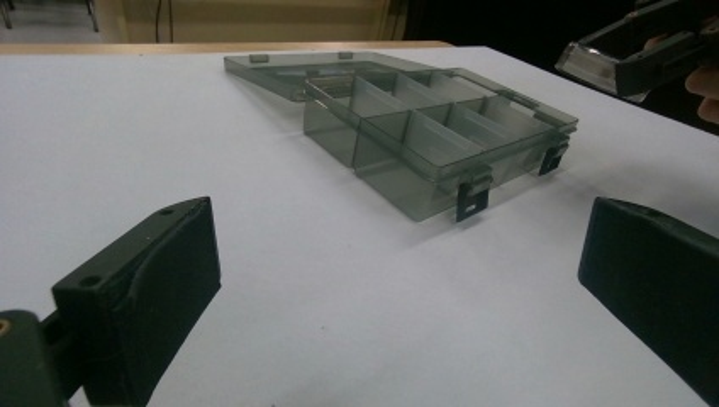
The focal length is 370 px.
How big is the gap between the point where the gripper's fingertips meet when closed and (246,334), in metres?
0.081

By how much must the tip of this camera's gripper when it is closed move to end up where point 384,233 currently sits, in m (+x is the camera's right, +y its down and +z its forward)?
(0.004, 0.015, 0.098)

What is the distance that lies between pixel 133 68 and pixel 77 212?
0.669 ft

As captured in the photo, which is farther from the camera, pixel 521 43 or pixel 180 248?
pixel 521 43

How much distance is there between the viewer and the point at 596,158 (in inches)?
14.15

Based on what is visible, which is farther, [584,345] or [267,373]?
[584,345]

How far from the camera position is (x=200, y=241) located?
84 millimetres

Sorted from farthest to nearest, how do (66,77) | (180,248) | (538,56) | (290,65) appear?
(538,56) → (290,65) → (66,77) → (180,248)

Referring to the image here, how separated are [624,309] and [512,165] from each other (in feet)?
0.628

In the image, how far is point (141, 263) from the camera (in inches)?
2.54

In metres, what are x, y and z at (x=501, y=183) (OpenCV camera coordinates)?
(0.106, -0.015, 0.274)

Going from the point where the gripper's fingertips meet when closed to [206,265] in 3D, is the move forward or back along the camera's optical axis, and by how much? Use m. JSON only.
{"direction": "back", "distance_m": 0.026}

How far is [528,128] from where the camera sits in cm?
29.6

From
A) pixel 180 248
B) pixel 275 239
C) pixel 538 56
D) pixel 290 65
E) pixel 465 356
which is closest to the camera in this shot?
pixel 180 248

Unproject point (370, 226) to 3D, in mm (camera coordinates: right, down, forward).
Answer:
(6, 13, 212)

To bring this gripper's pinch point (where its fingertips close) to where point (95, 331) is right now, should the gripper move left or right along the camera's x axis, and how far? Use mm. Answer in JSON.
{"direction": "left", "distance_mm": 51}

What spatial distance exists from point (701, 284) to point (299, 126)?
0.870ft

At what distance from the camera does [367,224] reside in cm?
21.3

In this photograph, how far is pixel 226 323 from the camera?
14.7 centimetres

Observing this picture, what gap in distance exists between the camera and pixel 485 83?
366 mm

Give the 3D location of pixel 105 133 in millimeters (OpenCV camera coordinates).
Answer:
(-165, -46, 238)

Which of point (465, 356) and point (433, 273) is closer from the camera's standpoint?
point (465, 356)

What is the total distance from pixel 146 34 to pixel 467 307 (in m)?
1.567

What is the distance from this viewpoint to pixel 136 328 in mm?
62

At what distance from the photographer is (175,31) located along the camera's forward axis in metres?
1.363

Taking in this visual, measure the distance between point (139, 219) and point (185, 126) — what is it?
104 millimetres

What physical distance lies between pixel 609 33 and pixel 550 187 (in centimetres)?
11.6
